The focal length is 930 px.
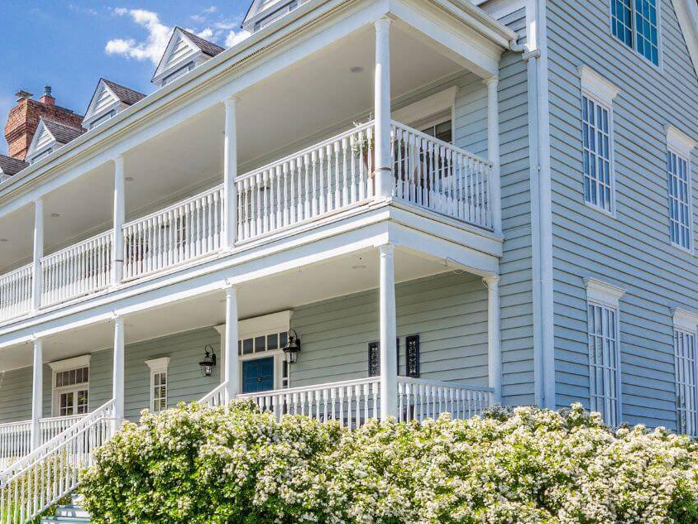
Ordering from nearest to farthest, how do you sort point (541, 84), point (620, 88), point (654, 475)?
1. point (654, 475)
2. point (541, 84)
3. point (620, 88)

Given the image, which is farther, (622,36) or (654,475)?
(622,36)

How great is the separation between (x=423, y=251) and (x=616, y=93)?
549cm

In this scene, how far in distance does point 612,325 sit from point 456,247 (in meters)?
3.20

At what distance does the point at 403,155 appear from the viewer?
11756 millimetres

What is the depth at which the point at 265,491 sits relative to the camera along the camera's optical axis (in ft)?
28.9

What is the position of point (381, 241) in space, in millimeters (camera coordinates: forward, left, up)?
(10882, -354, 236)

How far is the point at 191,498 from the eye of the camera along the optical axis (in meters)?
9.42

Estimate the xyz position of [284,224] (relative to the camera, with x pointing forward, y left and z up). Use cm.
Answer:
(1238, 87, 49)

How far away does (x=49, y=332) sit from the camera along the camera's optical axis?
16700 mm

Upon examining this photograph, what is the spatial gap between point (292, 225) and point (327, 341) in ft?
10.8

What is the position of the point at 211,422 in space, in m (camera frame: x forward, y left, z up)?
(9.91, 1.49, -1.73)

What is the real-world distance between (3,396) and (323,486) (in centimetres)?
1754

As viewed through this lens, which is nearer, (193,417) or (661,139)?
(193,417)

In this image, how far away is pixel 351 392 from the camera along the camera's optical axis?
11762mm

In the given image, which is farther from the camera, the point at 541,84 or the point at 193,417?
the point at 541,84

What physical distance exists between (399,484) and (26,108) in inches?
762

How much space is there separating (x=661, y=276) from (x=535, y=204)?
4156mm

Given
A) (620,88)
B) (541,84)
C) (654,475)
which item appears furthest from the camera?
(620,88)

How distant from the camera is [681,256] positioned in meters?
16.6

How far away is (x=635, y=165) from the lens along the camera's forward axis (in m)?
15.5

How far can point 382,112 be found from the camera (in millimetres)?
11094

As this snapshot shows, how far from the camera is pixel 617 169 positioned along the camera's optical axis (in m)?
14.8
